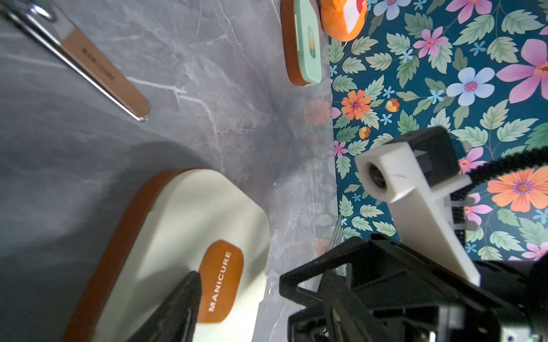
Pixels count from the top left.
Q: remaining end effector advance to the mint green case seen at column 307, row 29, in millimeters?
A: Close to 251 millimeters.
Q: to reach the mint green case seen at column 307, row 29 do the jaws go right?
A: yes
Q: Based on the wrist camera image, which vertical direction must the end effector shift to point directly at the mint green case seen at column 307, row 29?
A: That's a move up.
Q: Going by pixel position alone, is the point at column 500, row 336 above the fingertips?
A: No.
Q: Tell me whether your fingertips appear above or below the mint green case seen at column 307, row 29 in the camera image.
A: The fingertips appear below the mint green case seen at column 307, row 29 in the camera image.
